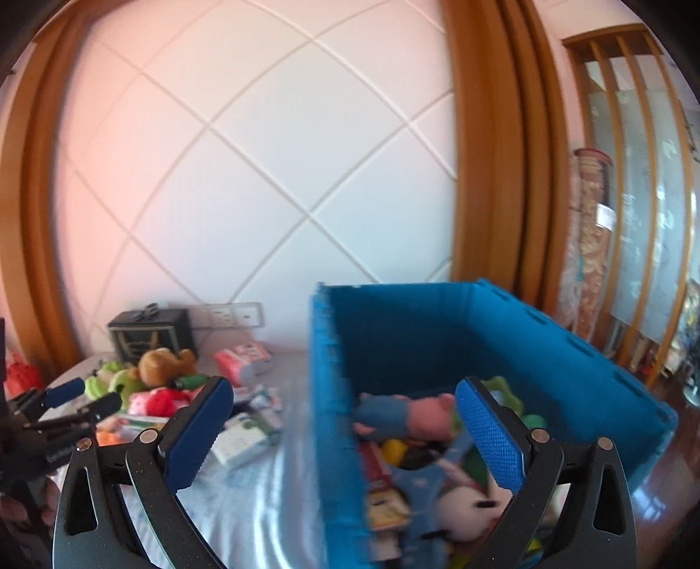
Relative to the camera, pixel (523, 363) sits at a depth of 41cm.
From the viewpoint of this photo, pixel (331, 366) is 28cm away.
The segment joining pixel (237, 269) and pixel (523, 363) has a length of 75cm.
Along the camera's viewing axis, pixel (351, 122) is 65cm out.
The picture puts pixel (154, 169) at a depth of 59cm.
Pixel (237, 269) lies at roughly 74cm from the camera.
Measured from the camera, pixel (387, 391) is 65cm away.
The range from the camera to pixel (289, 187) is 69cm.
